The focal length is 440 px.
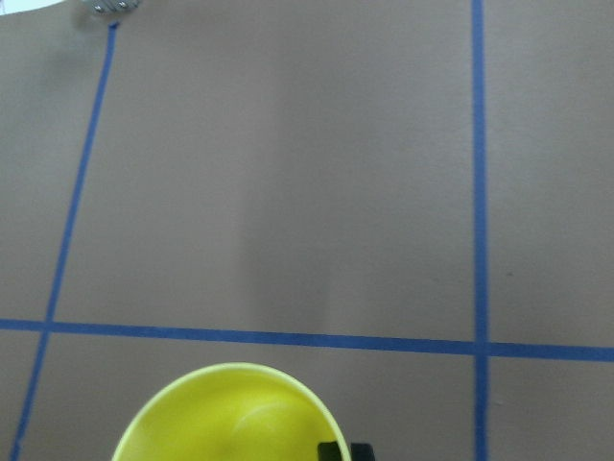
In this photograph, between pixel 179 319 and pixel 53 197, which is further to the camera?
pixel 53 197

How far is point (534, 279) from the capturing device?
13.27 inches

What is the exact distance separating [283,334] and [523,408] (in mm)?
189

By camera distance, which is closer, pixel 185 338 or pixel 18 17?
pixel 185 338

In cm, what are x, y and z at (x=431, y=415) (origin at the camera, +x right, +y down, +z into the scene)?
(9.3, 13.9, 33.0)

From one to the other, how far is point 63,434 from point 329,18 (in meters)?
0.47

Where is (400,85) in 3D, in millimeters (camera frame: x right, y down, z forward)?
(86, -132, 409)

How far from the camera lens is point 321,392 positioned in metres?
0.35

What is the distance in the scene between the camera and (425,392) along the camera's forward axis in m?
0.34

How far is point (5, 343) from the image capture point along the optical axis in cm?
44.2

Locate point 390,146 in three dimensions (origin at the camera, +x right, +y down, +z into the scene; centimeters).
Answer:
(7.5, -7.4, 39.5)

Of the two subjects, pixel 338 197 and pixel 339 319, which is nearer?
pixel 339 319

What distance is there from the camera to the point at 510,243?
34.8 centimetres

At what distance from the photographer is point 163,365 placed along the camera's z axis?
0.39m

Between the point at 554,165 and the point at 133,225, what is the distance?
386 millimetres

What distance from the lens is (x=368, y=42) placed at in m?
0.43

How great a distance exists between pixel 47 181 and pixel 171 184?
0.511 ft

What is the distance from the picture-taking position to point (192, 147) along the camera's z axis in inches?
17.72

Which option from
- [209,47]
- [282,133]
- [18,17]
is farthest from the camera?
[18,17]

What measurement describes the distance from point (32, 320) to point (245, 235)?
23.7cm

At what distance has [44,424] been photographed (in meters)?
0.41

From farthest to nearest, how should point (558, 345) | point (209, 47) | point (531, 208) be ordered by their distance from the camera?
point (209, 47) → point (531, 208) → point (558, 345)

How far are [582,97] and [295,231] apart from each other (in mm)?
265
